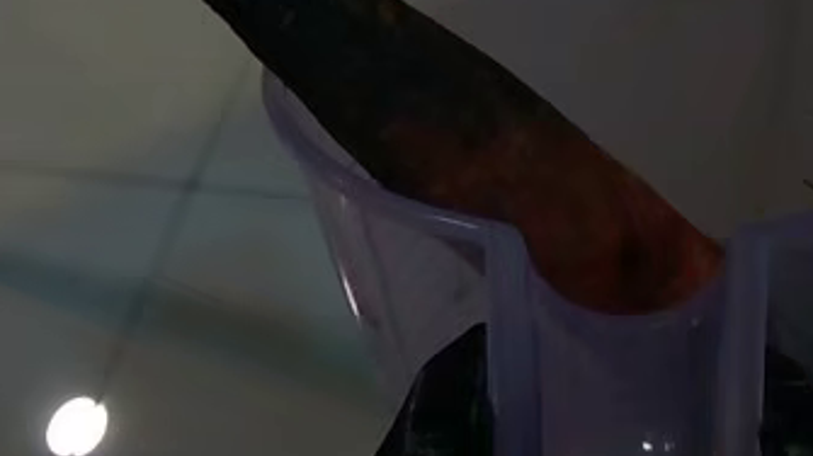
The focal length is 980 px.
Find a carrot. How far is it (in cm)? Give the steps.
Location: (435, 132)
Endpoints: (394, 190), (486, 57)
Span in pixels = √((486 − 394)² + (190 − 57)²) = 162 px
Real span ≈ 1.9 cm
Depth = focal length × real span ÷ span in pixels = 980 × 1.9 ÷ 162 = 11.5 cm
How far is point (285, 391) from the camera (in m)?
0.843
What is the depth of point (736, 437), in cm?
8.2
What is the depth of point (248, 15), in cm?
10.2
